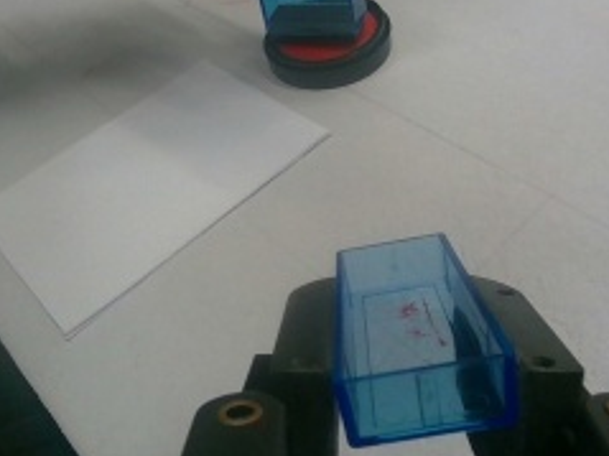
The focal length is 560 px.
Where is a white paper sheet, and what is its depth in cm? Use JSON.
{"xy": [95, 220], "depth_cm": 25.7}
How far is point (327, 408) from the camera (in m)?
0.077
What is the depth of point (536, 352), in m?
0.077
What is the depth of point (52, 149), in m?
0.291
